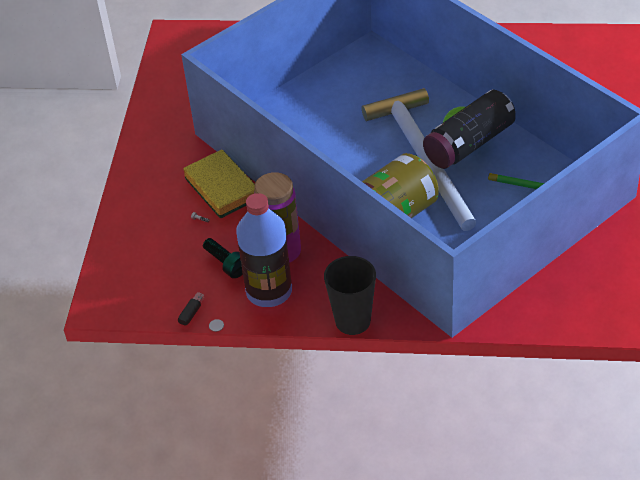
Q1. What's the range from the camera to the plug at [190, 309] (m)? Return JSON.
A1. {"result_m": 1.92}

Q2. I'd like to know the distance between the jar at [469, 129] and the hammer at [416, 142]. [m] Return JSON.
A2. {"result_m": 0.12}

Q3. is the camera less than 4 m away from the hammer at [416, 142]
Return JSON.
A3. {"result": true}

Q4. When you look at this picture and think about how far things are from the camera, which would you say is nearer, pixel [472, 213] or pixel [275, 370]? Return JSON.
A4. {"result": "pixel [472, 213]"}

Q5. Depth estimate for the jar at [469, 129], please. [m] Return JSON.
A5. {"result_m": 2.01}

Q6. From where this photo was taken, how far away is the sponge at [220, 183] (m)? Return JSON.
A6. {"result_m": 2.08}

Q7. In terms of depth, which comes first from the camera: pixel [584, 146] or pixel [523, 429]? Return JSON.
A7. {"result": "pixel [584, 146]"}

